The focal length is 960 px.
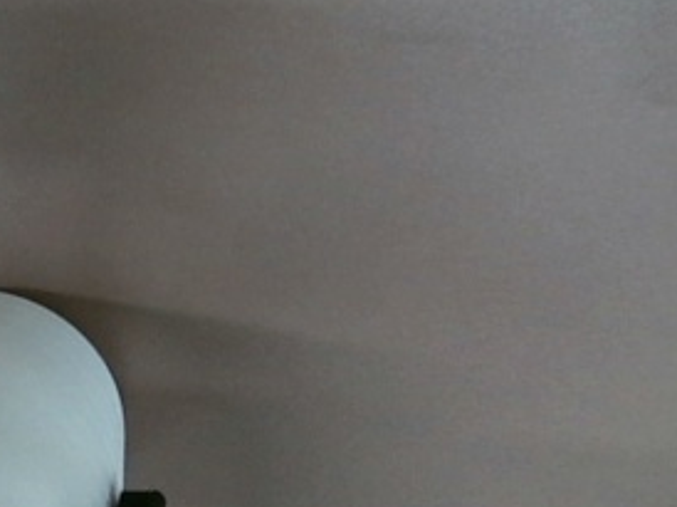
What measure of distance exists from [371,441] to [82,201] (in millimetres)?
74

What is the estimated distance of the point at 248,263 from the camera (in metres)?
0.181

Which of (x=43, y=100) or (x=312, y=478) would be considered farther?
(x=312, y=478)

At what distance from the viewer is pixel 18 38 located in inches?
6.43

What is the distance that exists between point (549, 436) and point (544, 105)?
0.065 meters

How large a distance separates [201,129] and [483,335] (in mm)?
66

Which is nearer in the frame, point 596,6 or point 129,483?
point 596,6

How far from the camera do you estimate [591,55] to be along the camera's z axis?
0.572 feet

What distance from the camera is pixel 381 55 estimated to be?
0.171 metres

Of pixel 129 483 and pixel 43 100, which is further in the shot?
pixel 129 483

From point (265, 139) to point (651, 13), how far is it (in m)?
0.069

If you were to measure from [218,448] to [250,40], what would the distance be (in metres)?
0.081

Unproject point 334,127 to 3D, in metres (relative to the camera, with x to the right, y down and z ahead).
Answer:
(-0.001, -0.023, 0.174)

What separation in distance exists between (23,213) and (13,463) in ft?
0.196

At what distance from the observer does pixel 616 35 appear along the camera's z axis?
0.173 meters

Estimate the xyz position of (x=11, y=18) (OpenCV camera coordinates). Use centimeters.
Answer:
(-5.8, -4.2, 16.2)

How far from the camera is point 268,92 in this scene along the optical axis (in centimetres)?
17.1

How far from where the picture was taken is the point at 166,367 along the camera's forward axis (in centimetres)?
18.6

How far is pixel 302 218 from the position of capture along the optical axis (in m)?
0.179

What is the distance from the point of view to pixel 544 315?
7.44 inches

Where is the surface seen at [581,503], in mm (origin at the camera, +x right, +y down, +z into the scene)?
(47, 49, 203)
